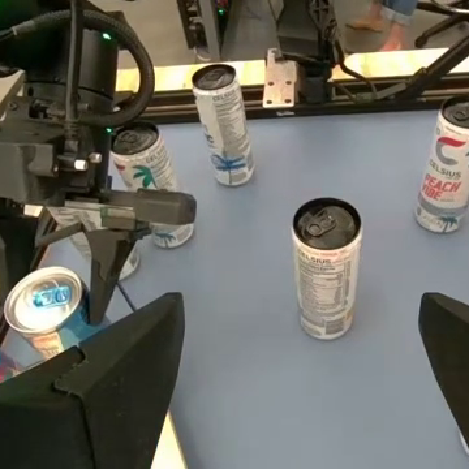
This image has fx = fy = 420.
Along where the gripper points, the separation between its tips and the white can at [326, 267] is 212 mm.
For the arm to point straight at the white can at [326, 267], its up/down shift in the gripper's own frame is 81 mm down.
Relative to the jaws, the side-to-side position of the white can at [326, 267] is 39 mm to the right.
